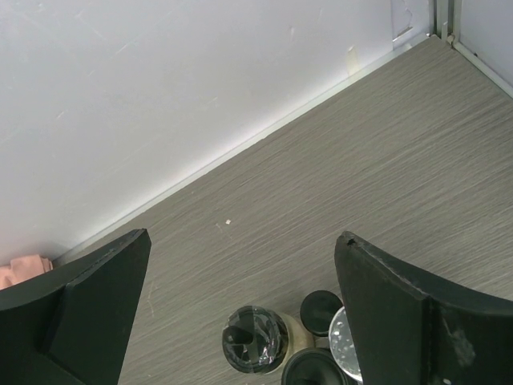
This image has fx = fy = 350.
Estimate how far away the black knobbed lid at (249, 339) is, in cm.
35.0
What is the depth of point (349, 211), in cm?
44.8
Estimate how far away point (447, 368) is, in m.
0.067
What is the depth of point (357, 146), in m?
0.480
